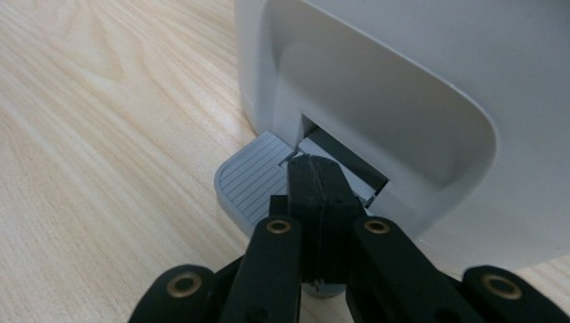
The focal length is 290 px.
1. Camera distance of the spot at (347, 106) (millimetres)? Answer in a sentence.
Looking through the camera, the spot at (347, 106) is about 90 mm away.
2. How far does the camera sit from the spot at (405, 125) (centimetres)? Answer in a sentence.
The distance between the lens and the spot at (405, 125) is 7.7 cm.
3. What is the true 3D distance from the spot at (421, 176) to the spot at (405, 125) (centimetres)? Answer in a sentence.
The Euclidean distance from the spot at (421, 176) to the spot at (405, 125) measures 1.9 cm.
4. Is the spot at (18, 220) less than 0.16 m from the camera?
Yes.
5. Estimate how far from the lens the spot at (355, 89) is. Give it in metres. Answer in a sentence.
The estimated depth of the spot at (355, 89) from the camera is 0.080 m.
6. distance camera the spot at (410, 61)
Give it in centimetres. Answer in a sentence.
The distance from the camera to the spot at (410, 61) is 6.0 cm.
